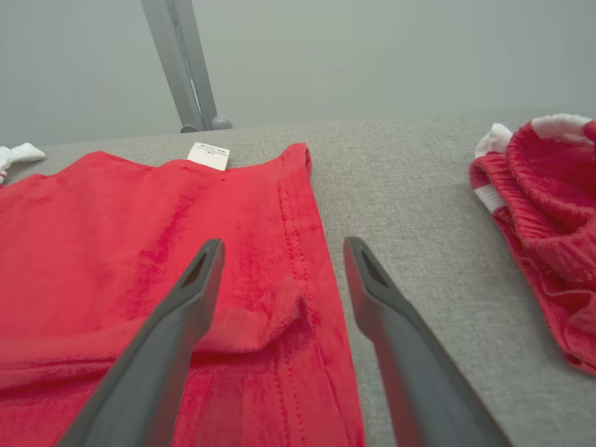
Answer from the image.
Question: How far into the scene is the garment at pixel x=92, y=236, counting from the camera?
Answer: approx. 6.1 in

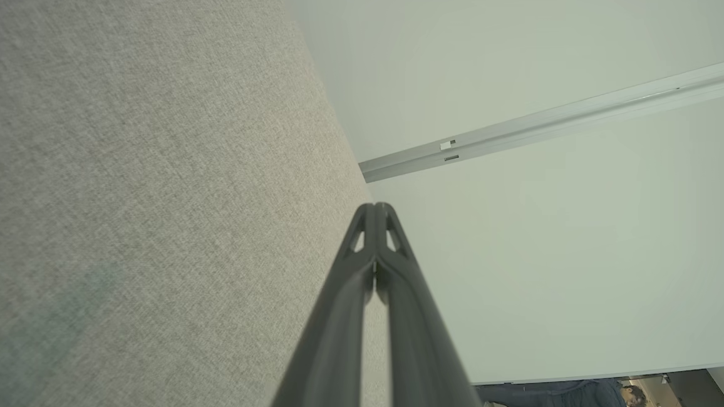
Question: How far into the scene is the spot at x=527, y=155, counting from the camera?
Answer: approx. 28.0 in

